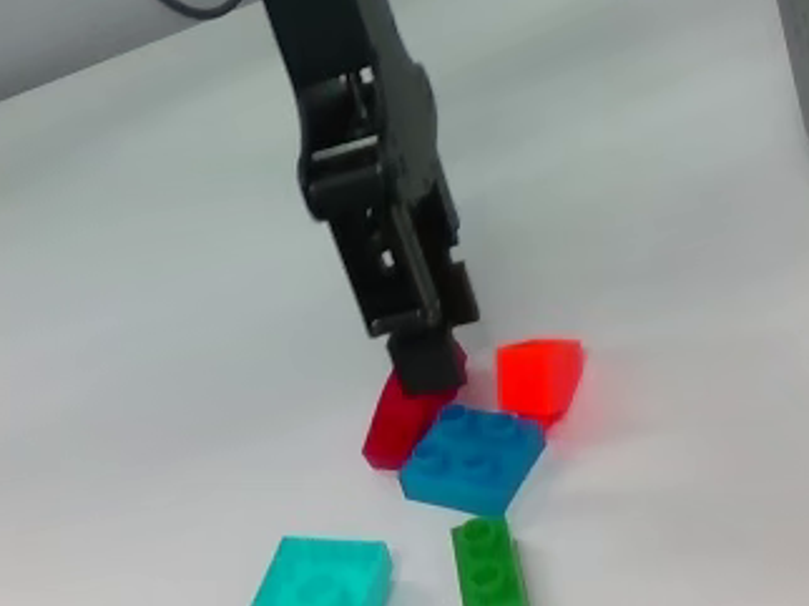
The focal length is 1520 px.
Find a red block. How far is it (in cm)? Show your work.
Location: (541, 378)
Edge pixels: (496, 383), (579, 383)
Size in pixels = 579 − 496 = 83 px
Real size ≈ 2.5 cm
Distance from the camera = focal length × real size / size in pixels = 1520 × 2.5 / 83 = 45.8 cm
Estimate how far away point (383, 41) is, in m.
0.41
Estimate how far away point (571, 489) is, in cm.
42.4
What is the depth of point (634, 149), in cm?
55.9
